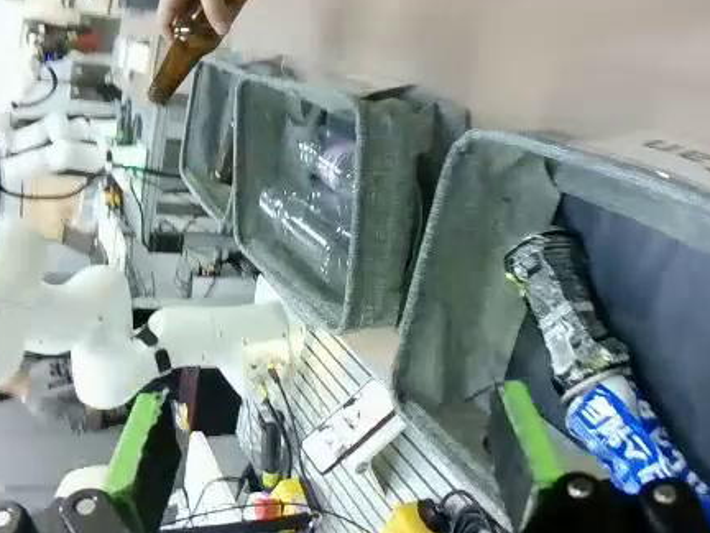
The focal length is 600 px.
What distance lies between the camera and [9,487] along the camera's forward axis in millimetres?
3411

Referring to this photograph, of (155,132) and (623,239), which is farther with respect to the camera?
(155,132)

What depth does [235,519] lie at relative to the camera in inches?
43.17

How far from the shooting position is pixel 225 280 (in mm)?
2295

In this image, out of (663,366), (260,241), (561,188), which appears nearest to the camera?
(663,366)

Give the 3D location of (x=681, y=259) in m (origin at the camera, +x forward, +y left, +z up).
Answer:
(0.327, -0.201, 0.002)

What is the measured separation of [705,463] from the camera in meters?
0.303

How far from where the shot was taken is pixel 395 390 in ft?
1.479

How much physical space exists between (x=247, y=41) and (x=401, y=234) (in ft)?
2.113

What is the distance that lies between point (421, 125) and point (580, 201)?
0.162m

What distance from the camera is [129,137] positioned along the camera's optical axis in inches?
93.75

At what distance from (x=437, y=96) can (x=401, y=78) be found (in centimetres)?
6.9

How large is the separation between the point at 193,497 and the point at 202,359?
15.60 inches

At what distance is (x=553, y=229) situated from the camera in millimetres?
402

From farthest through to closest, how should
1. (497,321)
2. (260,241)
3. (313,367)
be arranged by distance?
(313,367)
(260,241)
(497,321)

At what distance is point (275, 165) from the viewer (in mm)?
731

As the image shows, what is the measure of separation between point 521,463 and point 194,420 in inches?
92.12

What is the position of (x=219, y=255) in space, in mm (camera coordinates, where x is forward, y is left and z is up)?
(2378, 554, 41)

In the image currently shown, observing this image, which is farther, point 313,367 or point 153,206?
point 153,206

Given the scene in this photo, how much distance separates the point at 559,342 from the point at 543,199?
0.112 m

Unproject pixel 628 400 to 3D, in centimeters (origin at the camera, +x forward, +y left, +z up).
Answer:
(32.0, -16.3, -8.1)

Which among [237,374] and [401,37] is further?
[237,374]

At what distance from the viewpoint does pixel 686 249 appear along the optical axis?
32.4cm
